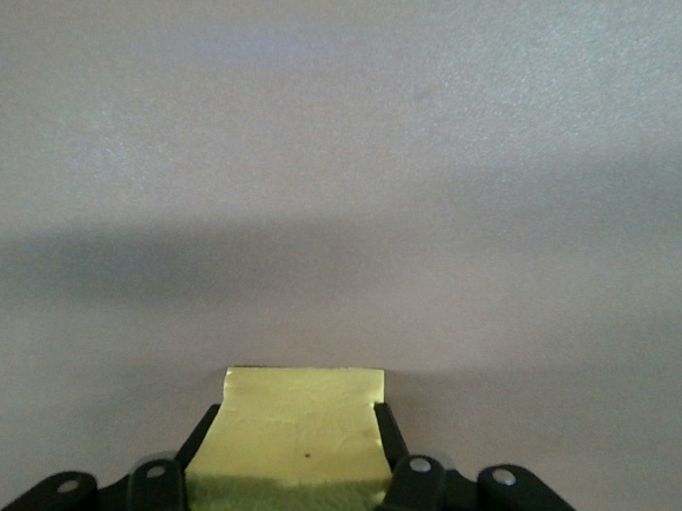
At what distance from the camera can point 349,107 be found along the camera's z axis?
15.6 centimetres

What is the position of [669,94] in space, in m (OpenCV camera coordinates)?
(0.108, -0.053, 0.151)

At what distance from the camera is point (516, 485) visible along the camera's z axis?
104mm

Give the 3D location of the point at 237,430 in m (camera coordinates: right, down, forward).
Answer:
(-0.030, 0.050, 0.130)

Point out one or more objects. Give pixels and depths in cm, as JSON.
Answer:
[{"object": "yellow block", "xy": [298, 443], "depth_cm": 12.4}]

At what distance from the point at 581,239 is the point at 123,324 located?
0.172 meters

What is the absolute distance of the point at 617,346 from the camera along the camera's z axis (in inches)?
6.57

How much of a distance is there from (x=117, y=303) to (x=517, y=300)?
150 millimetres

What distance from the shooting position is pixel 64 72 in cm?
15.8

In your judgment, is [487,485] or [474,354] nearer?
[487,485]

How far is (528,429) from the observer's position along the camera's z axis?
6.87 inches

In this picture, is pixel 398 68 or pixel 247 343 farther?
pixel 247 343

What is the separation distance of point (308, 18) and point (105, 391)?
6.32 inches

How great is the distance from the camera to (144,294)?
6.76 inches

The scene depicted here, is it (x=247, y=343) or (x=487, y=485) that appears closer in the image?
(x=487, y=485)

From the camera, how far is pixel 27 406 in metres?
0.183

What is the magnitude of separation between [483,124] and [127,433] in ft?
0.595

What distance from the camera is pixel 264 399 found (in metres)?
0.147
